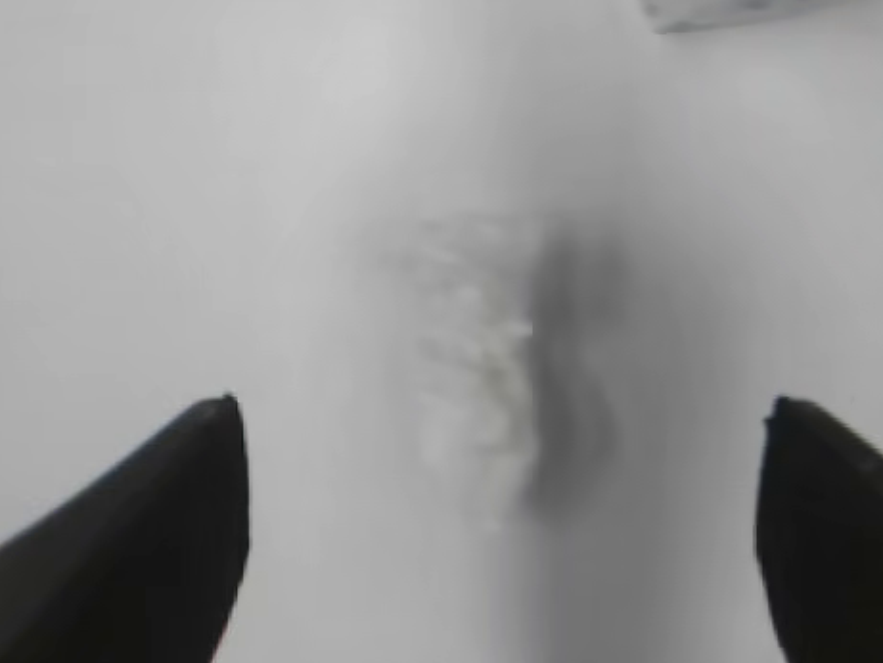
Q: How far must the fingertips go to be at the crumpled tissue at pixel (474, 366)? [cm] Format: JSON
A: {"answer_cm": 19.5}
